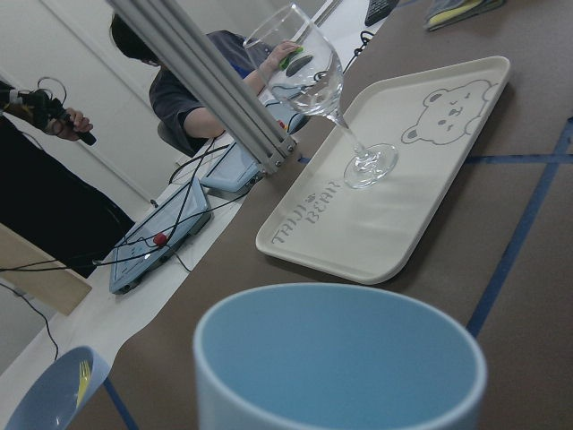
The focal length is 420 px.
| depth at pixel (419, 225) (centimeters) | 38 |
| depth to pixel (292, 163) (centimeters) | 61 |
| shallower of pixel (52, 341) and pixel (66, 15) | pixel (52, 341) |
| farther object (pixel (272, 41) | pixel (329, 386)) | pixel (272, 41) |
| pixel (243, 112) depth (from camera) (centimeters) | 58 |
